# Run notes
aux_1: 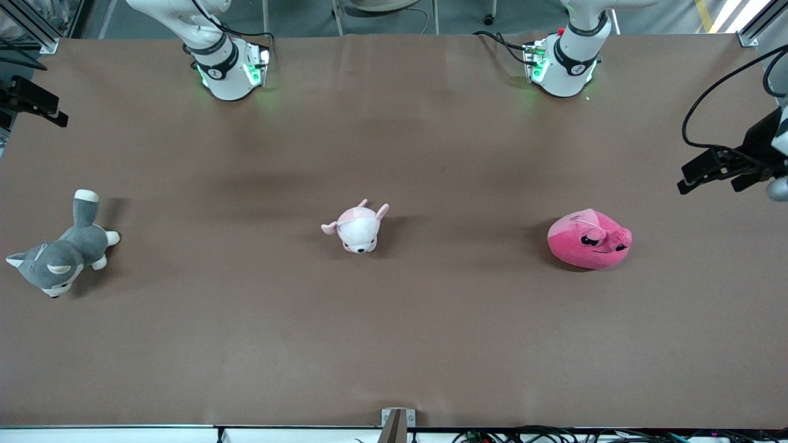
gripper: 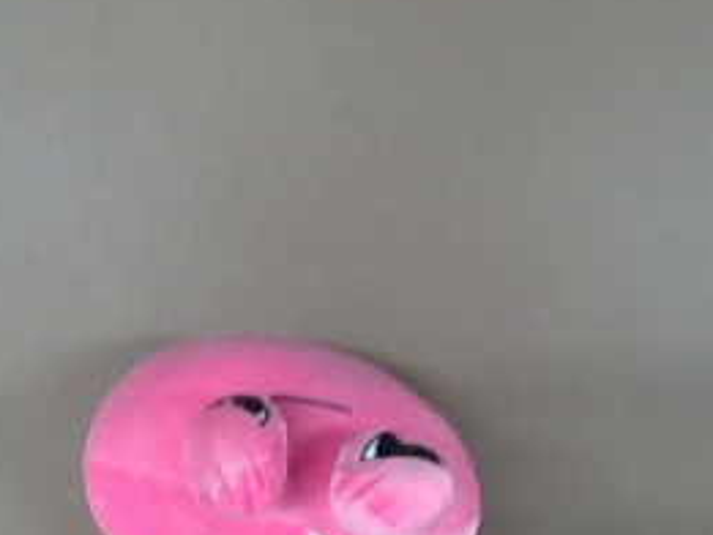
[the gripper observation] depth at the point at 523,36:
58.6 cm
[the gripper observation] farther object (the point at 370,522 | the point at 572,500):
The point at 572,500
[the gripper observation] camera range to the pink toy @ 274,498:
41.7 cm
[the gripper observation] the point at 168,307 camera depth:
56.6 cm
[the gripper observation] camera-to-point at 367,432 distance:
43.2 cm
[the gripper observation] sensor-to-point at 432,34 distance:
58.0 cm
